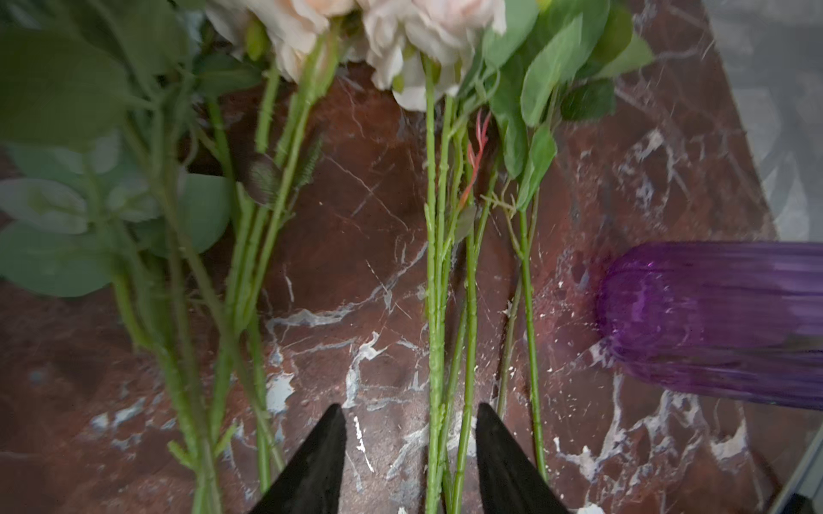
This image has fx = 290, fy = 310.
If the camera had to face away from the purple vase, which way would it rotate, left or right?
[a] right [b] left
b
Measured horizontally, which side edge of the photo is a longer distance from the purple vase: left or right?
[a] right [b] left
b
